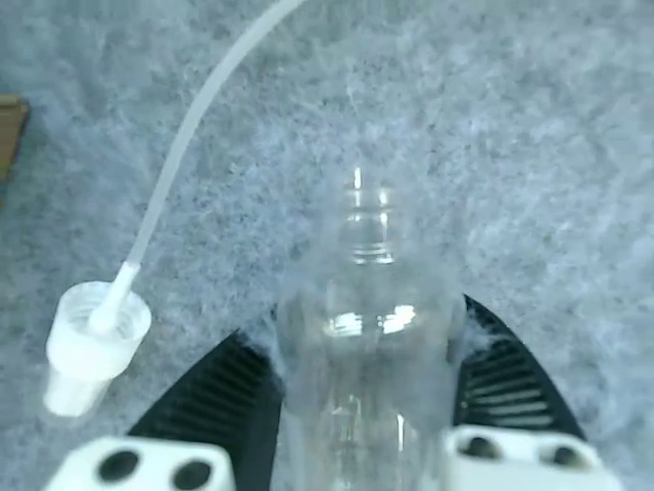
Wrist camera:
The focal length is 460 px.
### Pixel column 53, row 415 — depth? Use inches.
6.1

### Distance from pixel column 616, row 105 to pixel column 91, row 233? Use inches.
5.5

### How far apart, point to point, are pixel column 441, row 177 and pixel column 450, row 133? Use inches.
0.4

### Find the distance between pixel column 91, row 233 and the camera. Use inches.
5.1

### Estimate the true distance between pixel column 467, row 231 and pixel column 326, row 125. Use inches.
1.8

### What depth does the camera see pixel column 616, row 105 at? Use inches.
4.3

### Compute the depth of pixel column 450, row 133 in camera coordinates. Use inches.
4.5

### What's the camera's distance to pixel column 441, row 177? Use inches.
4.7

